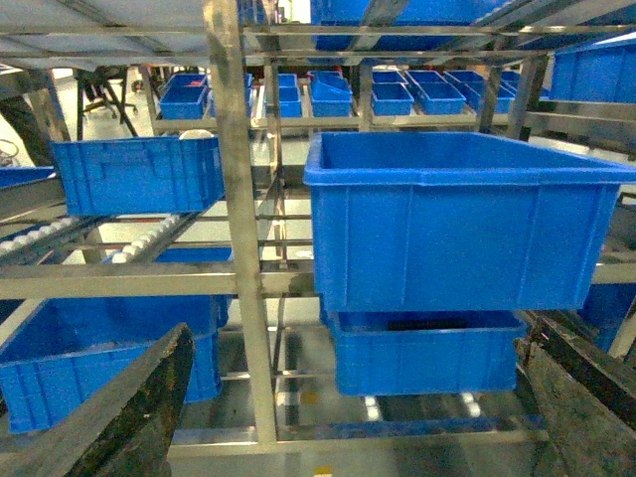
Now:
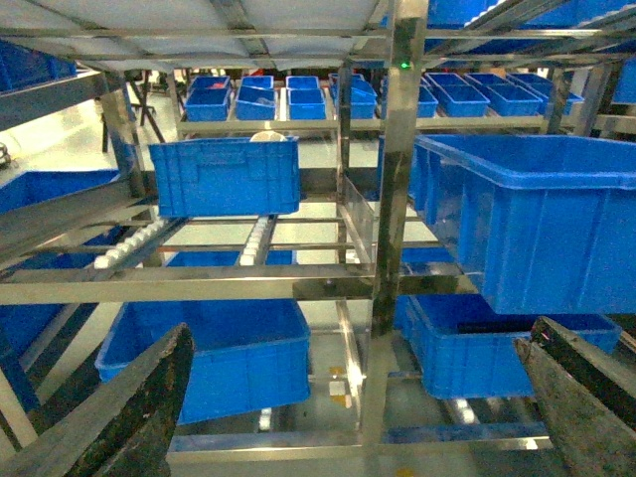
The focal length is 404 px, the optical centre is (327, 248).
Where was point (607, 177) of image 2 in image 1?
[403, 173]
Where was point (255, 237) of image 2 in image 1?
[147, 234]
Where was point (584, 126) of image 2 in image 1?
[515, 124]
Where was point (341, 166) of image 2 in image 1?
[276, 164]
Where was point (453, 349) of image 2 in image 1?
[357, 347]
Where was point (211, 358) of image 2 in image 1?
[110, 355]
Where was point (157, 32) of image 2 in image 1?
[26, 28]
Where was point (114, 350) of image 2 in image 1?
[19, 347]
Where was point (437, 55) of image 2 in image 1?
[350, 52]
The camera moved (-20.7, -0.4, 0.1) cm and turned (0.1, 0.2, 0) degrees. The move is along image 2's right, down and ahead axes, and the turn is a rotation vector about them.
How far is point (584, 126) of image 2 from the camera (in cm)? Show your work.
Match in image 1: (515, 124)
Lens distortion: small
Without the rotation = (515, 124) rotated by (-0.1, -0.2, 0) degrees = (513, 125)
Parallax in x = 513 - 584 = -71 px
Pixels from centre = 513 - 327 = 186 px
Depth = (focal length * move right - pixels from centre * move ahead) / parallax = (404 * (-20.7) - 186 * 0.1) / (-71) = (-8362.8 - 18.6) / (-71) = -8381.4 / (-71) = 118.0 cm
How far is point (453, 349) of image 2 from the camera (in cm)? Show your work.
Match in image 1: (357, 347)
Lens distortion: small
Without the rotation = (357, 347) rotated by (-0.1, -0.2, 0) degrees = (356, 348)
Parallax in x = 356 - 453 = -97 px
Pixels from centre = 356 - 327 = 29 px
Depth = (focal length * move right - pixels from centre * move ahead) / parallax = (404 * (-20.7) - 29 * 0.1) / (-97) = (-8362.8 - 2.9) / (-97) = -8365.7 / (-97) = 86.2 cm
